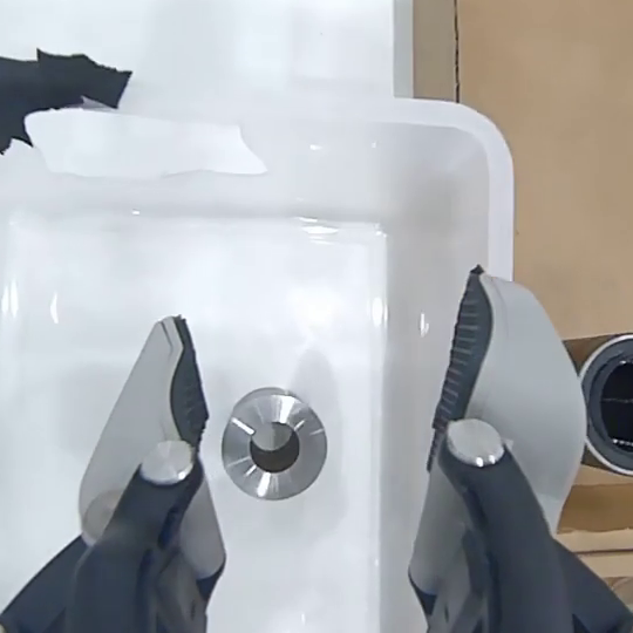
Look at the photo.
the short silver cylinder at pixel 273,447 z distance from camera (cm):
20
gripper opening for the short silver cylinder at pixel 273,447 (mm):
38
